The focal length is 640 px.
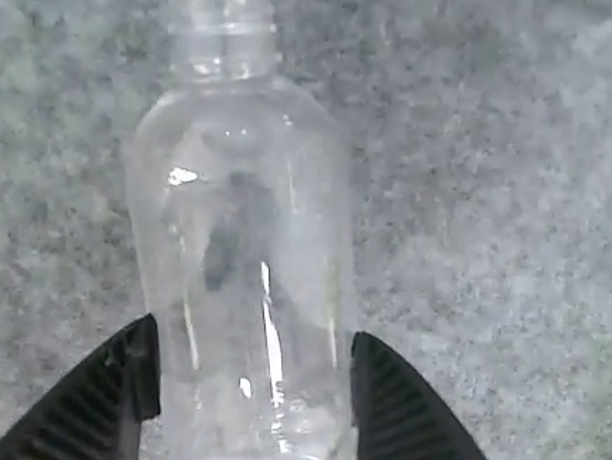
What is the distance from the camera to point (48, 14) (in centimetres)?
12.1

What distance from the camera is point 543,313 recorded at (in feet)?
0.507

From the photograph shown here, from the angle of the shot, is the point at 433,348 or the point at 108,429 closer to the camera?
the point at 108,429

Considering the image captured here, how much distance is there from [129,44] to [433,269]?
0.082 meters

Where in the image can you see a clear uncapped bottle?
(240, 246)

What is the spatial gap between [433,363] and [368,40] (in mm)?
76

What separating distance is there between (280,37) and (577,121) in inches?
2.60

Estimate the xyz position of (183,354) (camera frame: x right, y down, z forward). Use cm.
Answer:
(-2.7, 2.8, 14.0)

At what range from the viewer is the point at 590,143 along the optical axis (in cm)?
14.4

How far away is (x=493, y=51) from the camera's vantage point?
13.5cm

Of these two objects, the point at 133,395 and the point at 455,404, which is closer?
the point at 133,395

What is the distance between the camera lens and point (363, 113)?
0.442 ft

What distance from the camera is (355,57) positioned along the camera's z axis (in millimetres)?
131

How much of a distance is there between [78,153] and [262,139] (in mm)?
38

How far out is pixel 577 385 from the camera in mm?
162

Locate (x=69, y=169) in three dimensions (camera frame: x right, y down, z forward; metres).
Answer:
(-0.049, -0.013, 0.129)

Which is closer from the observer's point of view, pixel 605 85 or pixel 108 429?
pixel 108 429

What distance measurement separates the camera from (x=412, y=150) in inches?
5.46
